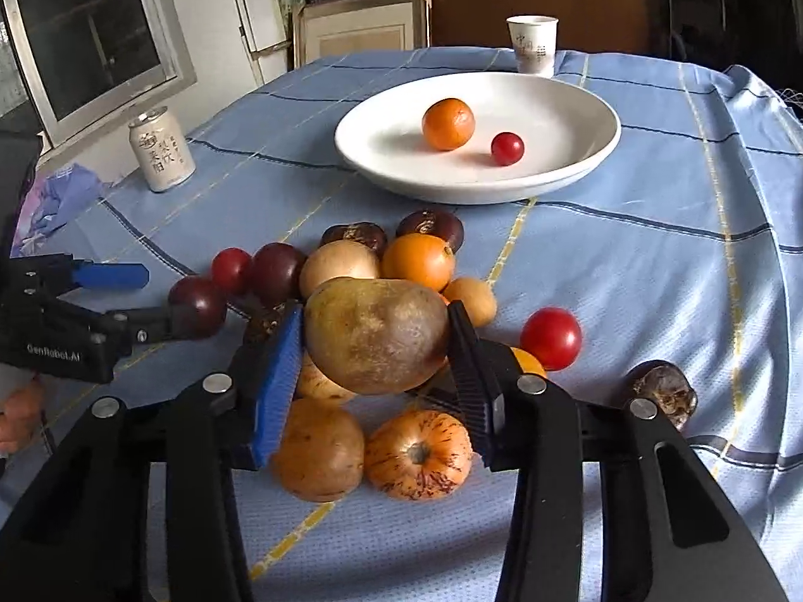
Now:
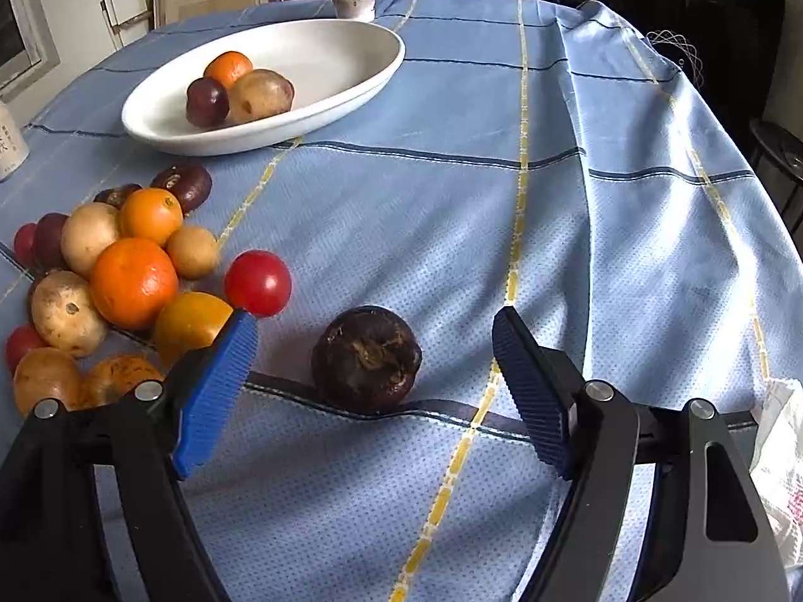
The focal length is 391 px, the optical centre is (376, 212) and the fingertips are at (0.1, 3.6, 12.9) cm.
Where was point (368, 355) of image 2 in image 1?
[663, 401]
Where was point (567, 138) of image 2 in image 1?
[758, 214]
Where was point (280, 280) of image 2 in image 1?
[576, 336]
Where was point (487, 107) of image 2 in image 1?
[687, 178]
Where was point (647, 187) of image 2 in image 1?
out of view
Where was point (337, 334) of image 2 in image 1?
[641, 384]
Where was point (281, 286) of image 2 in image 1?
[577, 341]
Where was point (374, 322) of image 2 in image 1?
[667, 375]
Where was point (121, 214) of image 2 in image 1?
[384, 257]
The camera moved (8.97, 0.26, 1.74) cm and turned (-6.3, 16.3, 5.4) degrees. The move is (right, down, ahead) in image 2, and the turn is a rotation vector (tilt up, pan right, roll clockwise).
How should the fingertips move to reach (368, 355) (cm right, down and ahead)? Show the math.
Match in image 1: (663, 401)
Lens distortion: too large to triangulate
Depth ≈ 13.1 cm
Right of the camera ≈ -0.3 cm
Down from the camera ≈ 5.0 cm
Offset = (right, down, depth) − fingertips = (-0.3, 5.0, 13.1) − (0.1, 3.6, 12.9) = (-0.4, 1.4, 0.2) cm
If I closed now, would that point be between the fingertips? maybe
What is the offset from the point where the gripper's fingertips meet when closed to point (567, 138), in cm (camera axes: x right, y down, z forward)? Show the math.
Match in image 1: (758, 214)
Lens distortion: too large to triangulate
Depth ≈ 23.2 cm
Right of the camera ≈ 12.6 cm
Down from the camera ≈ -4.8 cm
Offset = (right, down, depth) − fingertips = (12.6, -4.8, 23.2) − (0.1, 3.6, 12.9) = (12.5, -8.4, 10.3) cm
If I closed now, would that point be between the fingertips? no
